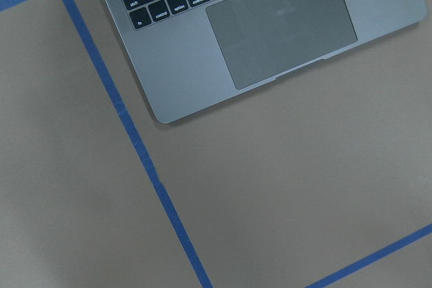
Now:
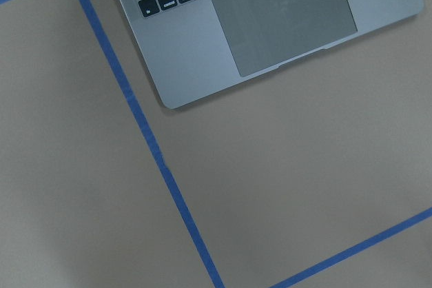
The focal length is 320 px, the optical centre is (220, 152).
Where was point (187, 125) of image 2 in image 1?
[181, 140]
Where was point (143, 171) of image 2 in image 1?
[137, 188]
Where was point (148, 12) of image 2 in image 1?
[139, 23]
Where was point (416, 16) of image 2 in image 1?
[419, 23]
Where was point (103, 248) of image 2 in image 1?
[96, 267]
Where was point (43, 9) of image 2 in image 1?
[31, 22]
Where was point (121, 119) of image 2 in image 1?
[113, 134]
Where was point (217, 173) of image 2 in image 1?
[213, 188]
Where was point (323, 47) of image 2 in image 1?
[322, 57]
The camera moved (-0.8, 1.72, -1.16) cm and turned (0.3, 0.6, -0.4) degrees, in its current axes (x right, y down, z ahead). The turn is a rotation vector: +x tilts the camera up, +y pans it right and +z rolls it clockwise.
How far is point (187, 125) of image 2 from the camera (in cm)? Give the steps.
In image 1: (181, 140)
Lens distortion: small
Corrected for the turn = (181, 140) rotated by (-0.3, -0.6, 0.4) degrees = (178, 141)
Disparity in y = 141 − 125 = 16 px
Pixels from centre = 141 − 152 = -11 px
Depth = (focal length × move down − pixels from centre × move ahead) ÷ disparity = (320 × 1.72 − (-11) × (-1.16)) ÷ 16 = (550.4 − 12.76) ÷ 16 = 537.64 ÷ 16 = 33.6 cm
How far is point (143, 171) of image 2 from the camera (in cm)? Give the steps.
In image 1: (137, 188)
Lens distortion: small
Corrected for the turn = (137, 188) rotated by (-0.3, -0.6, 0.4) degrees = (133, 189)
Disparity in y = 189 − 171 = 18 px
Pixels from centre = 189 − 152 = 37 px
Depth = (focal length × move down − pixels from centre × move ahead) ÷ disparity = (320 × 1.72 − 37 × (-1.16)) ÷ 18 = (550.4 − (-42.92)) ÷ 18 = 593.32 ÷ 18 = 33.0 cm
